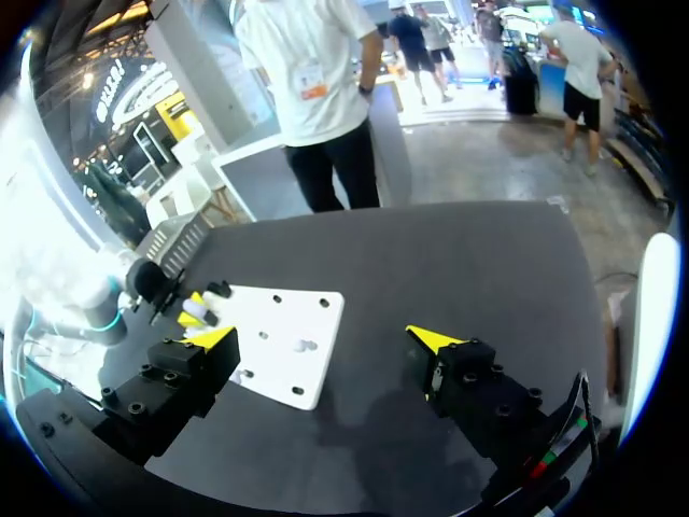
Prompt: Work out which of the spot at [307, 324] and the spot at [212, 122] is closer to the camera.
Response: spot at [307, 324]

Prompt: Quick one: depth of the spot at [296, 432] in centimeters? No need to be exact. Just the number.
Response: 20

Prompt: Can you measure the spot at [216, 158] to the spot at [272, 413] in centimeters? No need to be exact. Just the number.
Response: 155

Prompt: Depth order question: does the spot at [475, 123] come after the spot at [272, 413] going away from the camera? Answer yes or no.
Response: yes

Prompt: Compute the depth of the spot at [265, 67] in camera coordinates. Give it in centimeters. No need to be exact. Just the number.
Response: 61

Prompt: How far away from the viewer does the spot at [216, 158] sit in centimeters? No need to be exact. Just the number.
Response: 132

